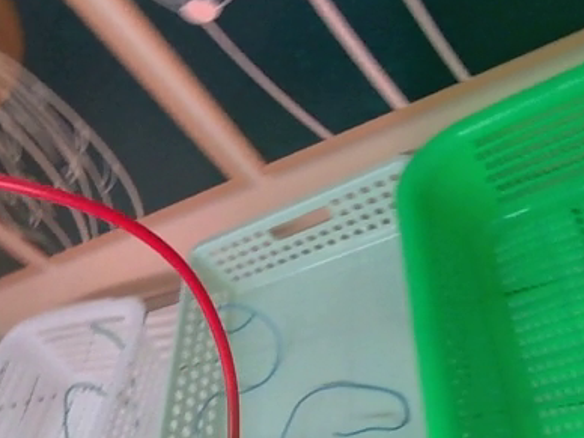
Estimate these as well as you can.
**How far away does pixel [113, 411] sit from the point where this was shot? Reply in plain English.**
Pixel [113, 411] sits about 20.5 inches away.

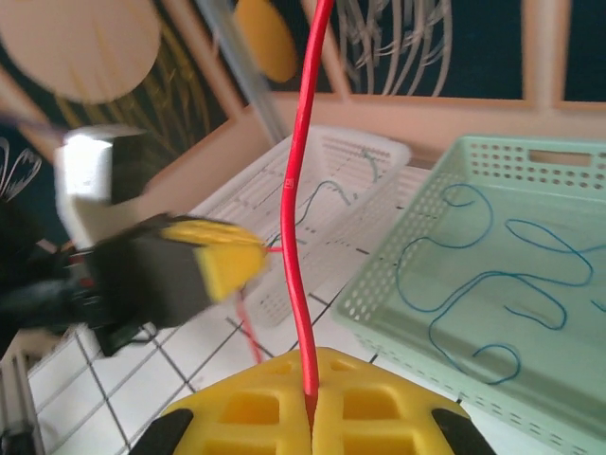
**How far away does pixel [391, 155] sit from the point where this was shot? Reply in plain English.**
Pixel [391, 155] sits about 21.3 inches away.

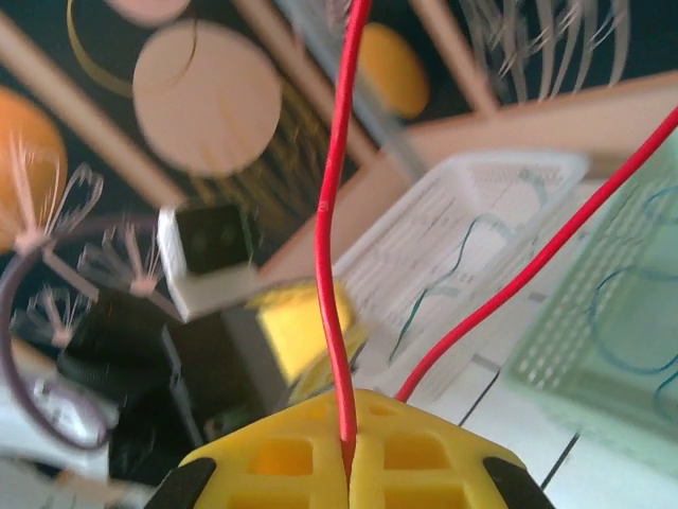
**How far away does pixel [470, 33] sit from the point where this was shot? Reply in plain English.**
Pixel [470, 33] sits about 22.6 inches away.

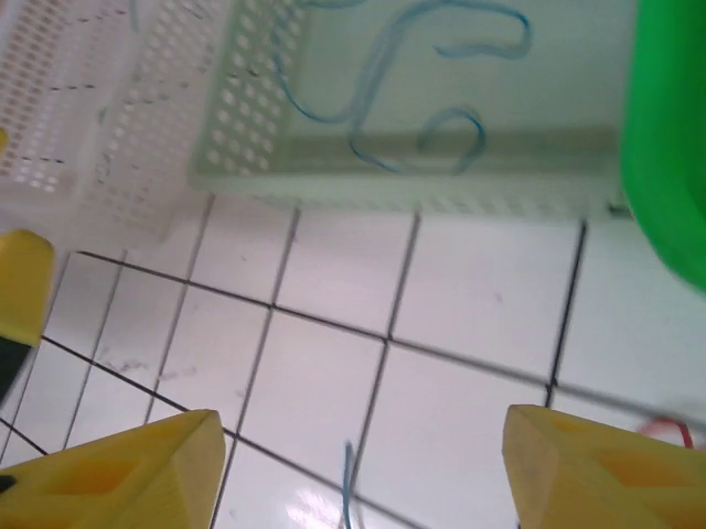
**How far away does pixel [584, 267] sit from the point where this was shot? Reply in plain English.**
Pixel [584, 267] sits about 9.4 inches away.

